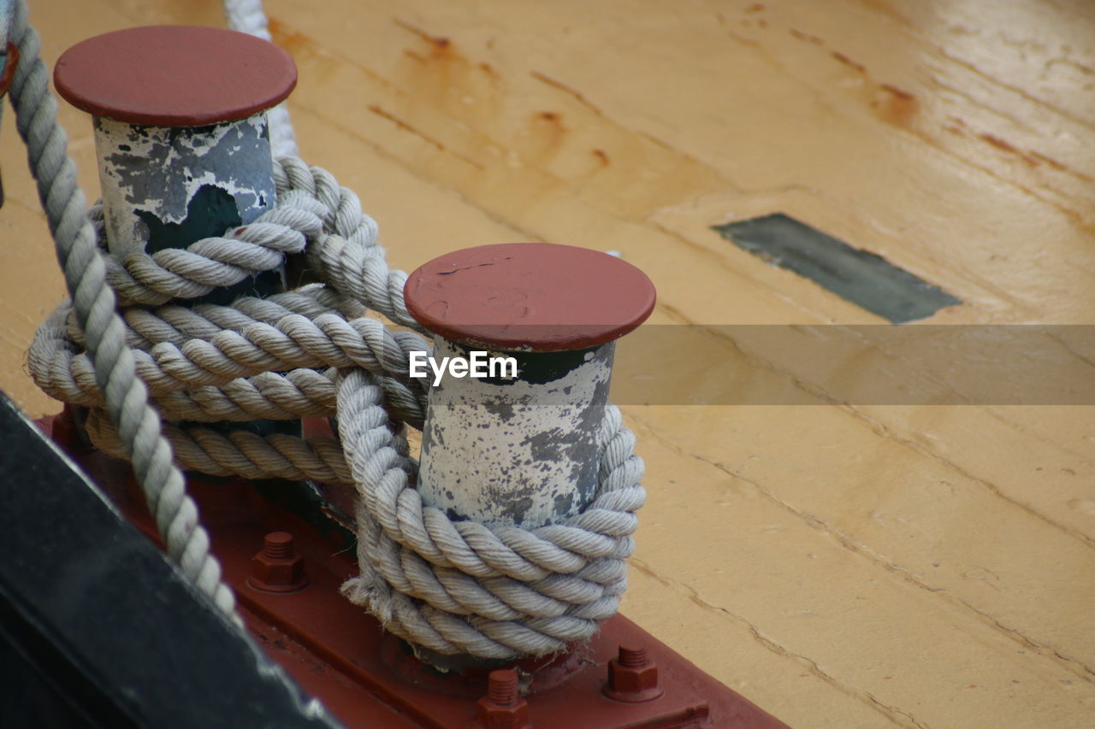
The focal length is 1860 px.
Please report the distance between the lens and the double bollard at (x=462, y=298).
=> About 149 centimeters.
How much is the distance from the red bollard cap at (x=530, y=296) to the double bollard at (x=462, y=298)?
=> About 5 centimeters.
